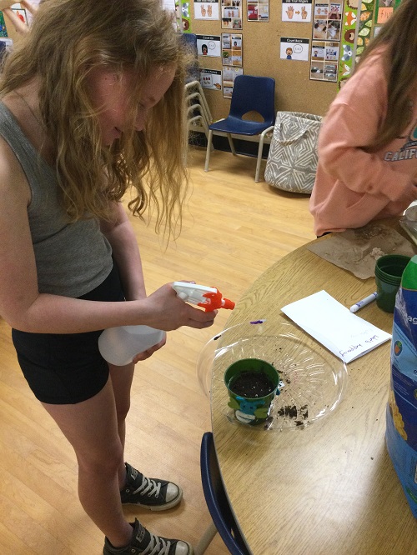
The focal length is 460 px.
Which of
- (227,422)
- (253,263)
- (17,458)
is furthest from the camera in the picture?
(253,263)

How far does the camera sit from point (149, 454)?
1.70 m

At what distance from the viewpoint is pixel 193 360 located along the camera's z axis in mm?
2113

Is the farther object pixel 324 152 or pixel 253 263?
pixel 253 263

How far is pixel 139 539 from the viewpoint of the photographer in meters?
1.28

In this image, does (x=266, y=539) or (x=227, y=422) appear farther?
(x=227, y=422)

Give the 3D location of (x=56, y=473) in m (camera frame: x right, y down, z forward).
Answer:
(-0.55, 0.71, 1.66)

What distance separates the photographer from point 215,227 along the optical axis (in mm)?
3213

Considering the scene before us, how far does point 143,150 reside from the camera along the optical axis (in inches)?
39.5

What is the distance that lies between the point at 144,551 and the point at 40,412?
827 millimetres

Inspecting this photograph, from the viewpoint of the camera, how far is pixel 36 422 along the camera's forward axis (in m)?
1.85

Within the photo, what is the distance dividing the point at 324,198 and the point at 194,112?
328 cm

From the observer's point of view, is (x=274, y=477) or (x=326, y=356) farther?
(x=326, y=356)

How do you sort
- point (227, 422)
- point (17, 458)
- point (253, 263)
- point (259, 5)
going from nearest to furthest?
1. point (227, 422)
2. point (17, 458)
3. point (253, 263)
4. point (259, 5)

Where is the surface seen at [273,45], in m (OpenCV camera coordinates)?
(0.53, -1.88, 3.72)

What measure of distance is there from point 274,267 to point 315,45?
9.54ft

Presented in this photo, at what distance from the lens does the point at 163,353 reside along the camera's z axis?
2.16 meters

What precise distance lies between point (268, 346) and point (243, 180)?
10.1 ft

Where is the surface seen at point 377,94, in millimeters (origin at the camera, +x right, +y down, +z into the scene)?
(449, -487, 1225)

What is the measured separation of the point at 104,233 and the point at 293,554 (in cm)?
82

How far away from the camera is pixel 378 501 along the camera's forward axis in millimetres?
707

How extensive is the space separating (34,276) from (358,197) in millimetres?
984

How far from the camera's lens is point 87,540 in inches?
57.4
